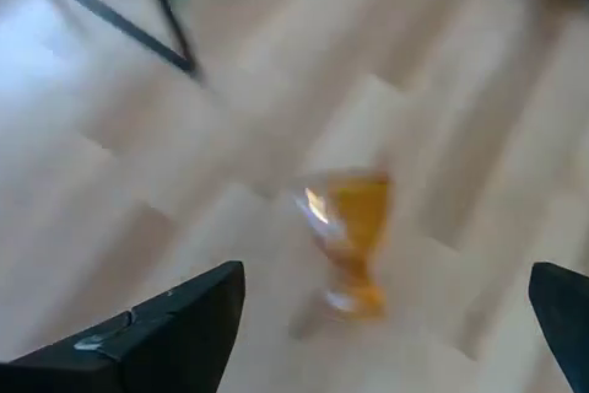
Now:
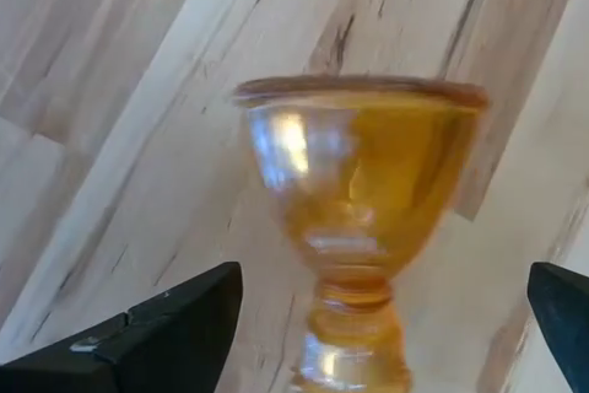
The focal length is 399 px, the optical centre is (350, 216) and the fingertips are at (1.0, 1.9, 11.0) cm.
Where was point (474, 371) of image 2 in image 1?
[453, 333]
